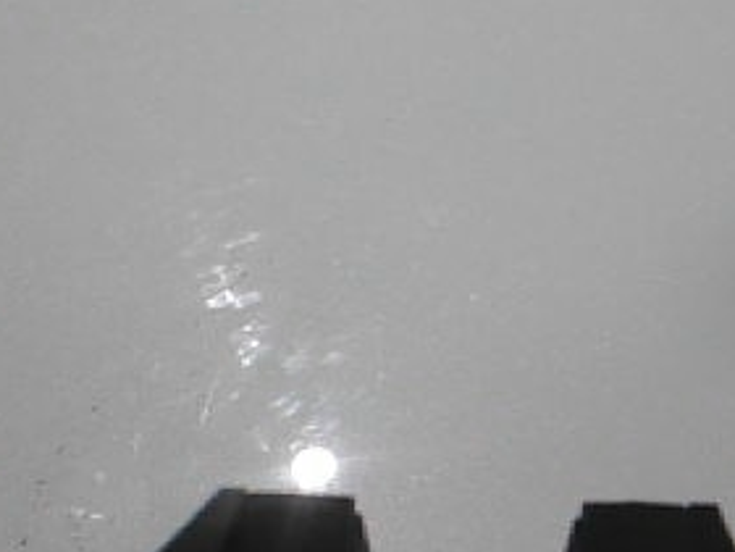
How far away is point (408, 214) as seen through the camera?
1.560 ft

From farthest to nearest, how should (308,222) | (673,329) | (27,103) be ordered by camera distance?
(27,103) > (308,222) > (673,329)

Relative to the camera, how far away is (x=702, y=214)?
1.535 ft

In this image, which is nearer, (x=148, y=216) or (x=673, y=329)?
(x=673, y=329)

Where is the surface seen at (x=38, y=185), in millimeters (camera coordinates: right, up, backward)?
(-122, 34, -494)

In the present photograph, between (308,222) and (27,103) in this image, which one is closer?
(308,222)

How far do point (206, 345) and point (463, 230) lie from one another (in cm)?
10.2

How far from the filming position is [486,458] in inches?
16.16

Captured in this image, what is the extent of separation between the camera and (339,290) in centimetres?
45.6

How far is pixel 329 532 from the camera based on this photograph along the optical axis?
110 millimetres

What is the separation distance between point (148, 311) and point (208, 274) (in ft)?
0.082

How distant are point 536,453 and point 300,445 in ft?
0.251

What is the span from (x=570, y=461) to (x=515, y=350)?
46 mm

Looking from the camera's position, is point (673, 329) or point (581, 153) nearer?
point (673, 329)

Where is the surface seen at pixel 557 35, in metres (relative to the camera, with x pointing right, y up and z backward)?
(0.079, 0.100, -0.531)

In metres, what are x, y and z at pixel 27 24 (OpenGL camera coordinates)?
(-0.140, 0.104, -0.549)

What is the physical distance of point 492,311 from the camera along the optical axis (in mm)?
446

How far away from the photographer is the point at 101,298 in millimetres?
459

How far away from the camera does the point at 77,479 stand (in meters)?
0.416

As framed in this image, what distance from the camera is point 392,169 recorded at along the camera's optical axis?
0.489m

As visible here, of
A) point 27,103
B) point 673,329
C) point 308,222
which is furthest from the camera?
point 27,103

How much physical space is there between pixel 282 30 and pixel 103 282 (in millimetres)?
142

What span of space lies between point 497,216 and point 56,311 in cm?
16.0
